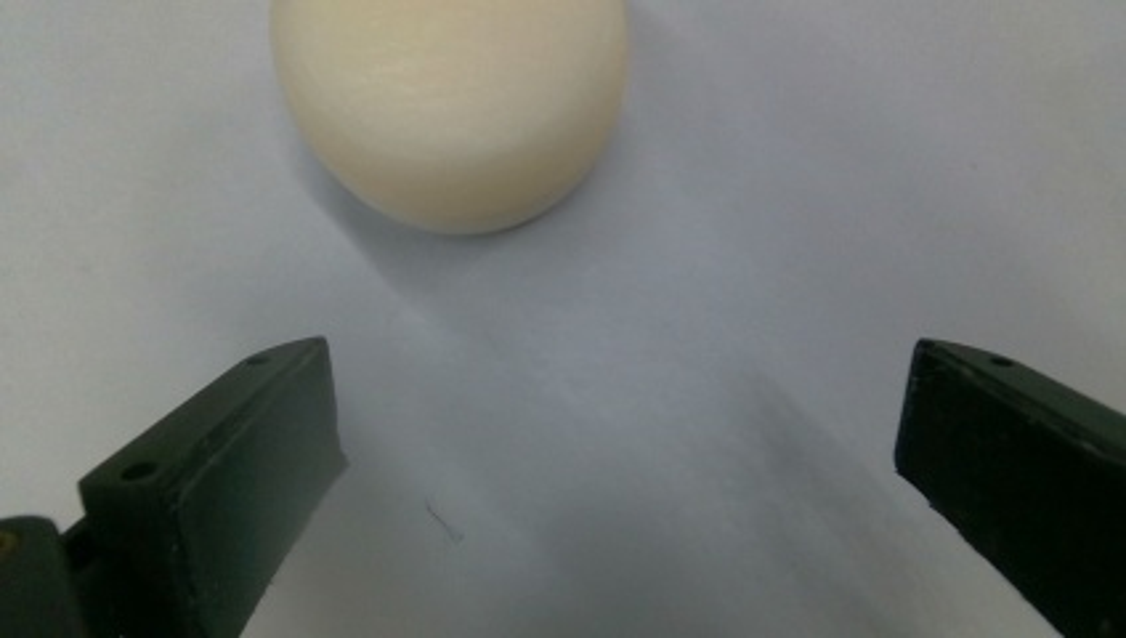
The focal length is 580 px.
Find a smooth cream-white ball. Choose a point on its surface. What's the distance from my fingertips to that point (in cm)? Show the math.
Where the fingertips would meet: at (607, 352), depth: about 11.2 cm
Smooth cream-white ball: at (455, 94), depth: about 9.6 cm
Ahead = object depth - fingertip depth = 9.6 - 11.2 = -1.6 cm
Right of the fingertips: about -2.7 cm
Down from the fingertips: about -4.4 cm
Straight-line distance = sqrt(ahead^2 + right^2 + down^2) = sqrt((-1.6)^2 + (-2.7)^2 + (-4.4)^2) = 5.4 cm
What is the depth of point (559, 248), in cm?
13.1
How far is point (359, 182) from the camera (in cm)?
10.3
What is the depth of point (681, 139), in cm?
13.6
